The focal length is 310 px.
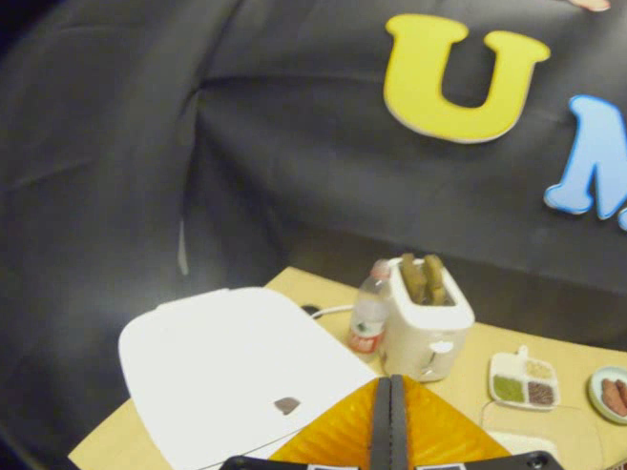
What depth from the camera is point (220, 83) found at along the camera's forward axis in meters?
0.748

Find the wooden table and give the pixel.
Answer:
(141,462)

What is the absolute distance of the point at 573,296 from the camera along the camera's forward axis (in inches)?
21.81

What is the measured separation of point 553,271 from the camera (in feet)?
1.858

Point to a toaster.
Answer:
(428, 319)

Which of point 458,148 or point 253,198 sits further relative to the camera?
point 253,198

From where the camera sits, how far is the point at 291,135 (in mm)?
733

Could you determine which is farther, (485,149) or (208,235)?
(208,235)

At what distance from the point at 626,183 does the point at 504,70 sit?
16.48 inches

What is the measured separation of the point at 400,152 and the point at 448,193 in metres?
0.153

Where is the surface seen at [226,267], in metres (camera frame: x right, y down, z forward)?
(-0.277, 0.110, 0.927)

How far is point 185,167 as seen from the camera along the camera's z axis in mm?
800

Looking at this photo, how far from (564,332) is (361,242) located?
2.153 feet

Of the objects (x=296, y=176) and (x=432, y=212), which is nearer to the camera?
(x=432, y=212)

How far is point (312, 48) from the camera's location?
0.623 meters

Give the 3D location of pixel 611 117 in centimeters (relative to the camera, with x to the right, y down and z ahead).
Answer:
(62.6, -32.7, 37.9)

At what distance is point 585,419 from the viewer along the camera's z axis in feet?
1.037

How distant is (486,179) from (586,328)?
0.578m

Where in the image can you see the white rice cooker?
(227, 377)

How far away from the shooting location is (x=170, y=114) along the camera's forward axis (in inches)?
27.26
